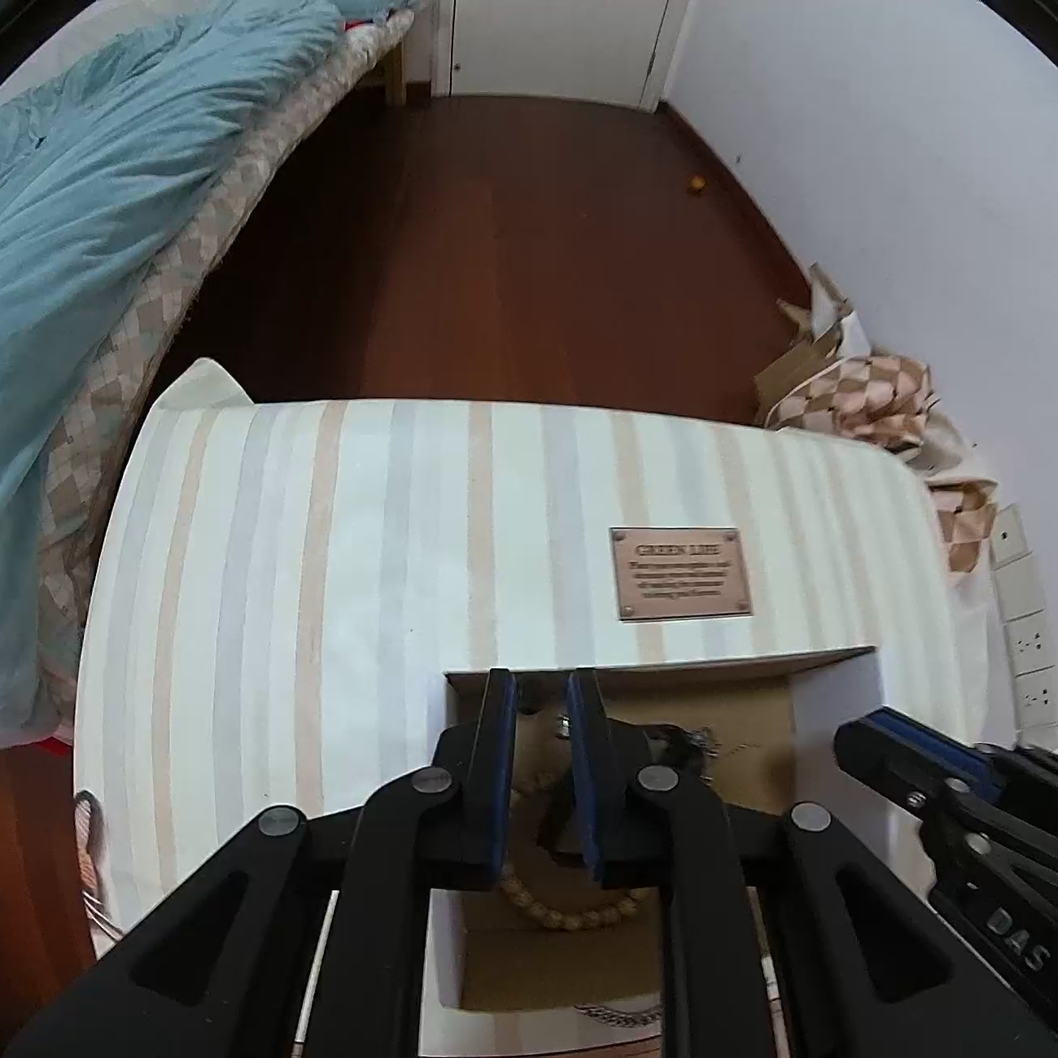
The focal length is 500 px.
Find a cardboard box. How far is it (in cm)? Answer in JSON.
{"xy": [774, 714], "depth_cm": 22.6}
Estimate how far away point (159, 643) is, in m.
0.20
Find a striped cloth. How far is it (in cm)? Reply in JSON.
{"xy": [299, 567], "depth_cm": 22.6}
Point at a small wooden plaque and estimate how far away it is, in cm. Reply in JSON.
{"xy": [665, 570], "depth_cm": 24.7}
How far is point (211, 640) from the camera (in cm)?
20.7
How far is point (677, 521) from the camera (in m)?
0.26
